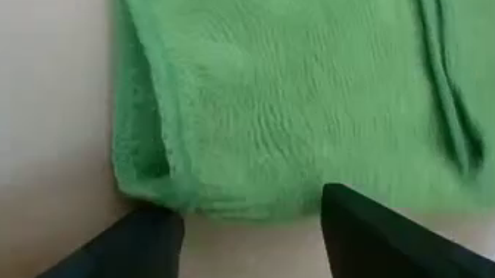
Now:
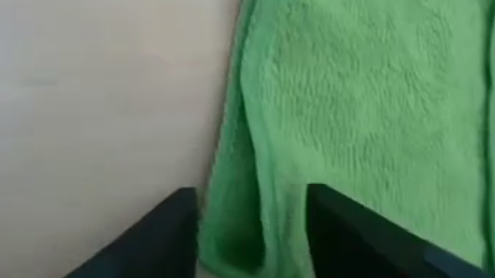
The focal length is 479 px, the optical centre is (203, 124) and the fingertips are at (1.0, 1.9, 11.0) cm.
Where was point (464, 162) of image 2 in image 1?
[396, 12]
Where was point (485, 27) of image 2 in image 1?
out of view
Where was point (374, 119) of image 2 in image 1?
out of view
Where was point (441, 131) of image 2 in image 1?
out of view
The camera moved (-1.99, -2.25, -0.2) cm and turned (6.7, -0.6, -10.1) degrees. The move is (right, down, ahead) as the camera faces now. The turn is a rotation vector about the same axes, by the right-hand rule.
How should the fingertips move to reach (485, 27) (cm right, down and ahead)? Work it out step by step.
Match in image 1: out of view, so can't triangulate
Estimated depth ≈ 19.5 cm
Right of the camera = (x − centre x) × depth / focal length = (485 − 203) × 19.5 / 479 = 11.5 cm
Down from the camera = (y − centre y) × depth / focal length = (27 − 124) × 19.5 / 479 = -3.9 cm
From the fingertips = (right, down, depth) − fingertips = (11.5, -3.9, 19.5) − (1.0, 1.9, 11.0) = (10.5, -5.8, 8.5) cm
Would the fingertips close on that exact spot? no
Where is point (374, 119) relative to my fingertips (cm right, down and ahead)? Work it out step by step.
Match in image 1: out of view, so can't triangulate
Estimated depth ≈ 15.1 cm
Right of the camera = (x − centre x) × depth / focal length = (374 − 203) × 15.1 / 479 = 5.4 cm
Down from the camera = (y − centre y) × depth / focal length = (119 − 124) × 15.1 / 479 = -0.2 cm
From the fingertips = (right, down, depth) − fingertips = (5.4, -0.2, 15.1) − (1.0, 1.9, 11.0) = (4.4, -2.1, 4.1) cm
Would the fingertips close on that exact spot? no
